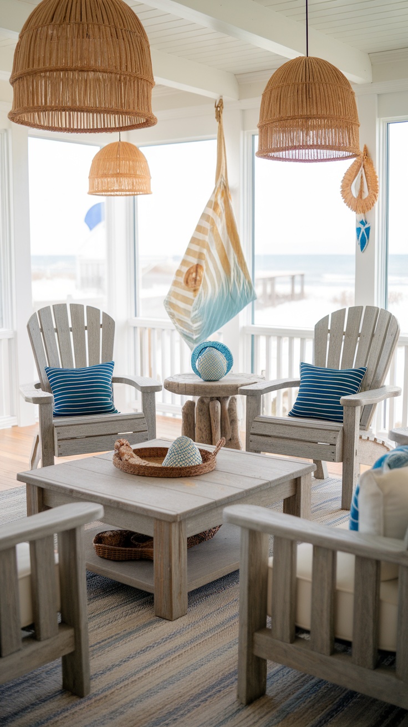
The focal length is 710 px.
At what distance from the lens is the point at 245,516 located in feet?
6.06

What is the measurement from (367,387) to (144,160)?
6.71ft

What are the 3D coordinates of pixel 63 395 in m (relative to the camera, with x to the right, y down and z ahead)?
(-0.79, 0.18, 3.99)

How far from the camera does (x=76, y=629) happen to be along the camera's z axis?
1.90 m

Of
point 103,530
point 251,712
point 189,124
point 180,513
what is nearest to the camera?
point 251,712

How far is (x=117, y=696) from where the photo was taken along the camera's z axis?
78.8 inches

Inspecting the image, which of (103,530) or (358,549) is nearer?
(358,549)

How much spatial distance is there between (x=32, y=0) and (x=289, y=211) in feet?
7.66

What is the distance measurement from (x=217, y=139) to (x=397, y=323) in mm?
1959

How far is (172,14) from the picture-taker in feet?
11.6

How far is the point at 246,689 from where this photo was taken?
1944 millimetres

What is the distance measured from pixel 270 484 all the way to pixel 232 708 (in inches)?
36.3

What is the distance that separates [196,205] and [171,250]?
453mm

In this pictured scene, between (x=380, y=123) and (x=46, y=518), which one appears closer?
(x=46, y=518)

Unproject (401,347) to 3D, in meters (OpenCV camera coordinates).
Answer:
(1.32, -0.11, 4.75)

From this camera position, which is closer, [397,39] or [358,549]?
[358,549]

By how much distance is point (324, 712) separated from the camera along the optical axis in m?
1.92

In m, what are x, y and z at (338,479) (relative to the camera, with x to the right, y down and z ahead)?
(0.81, 0.69, 4.22)

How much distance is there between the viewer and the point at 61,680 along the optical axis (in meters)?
2.08

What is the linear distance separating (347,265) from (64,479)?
9.83ft

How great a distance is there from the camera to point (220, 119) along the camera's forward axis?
4.93 meters

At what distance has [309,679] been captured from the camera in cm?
211

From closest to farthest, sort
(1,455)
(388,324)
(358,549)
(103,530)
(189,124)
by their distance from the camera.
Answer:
(358,549)
(103,530)
(388,324)
(1,455)
(189,124)
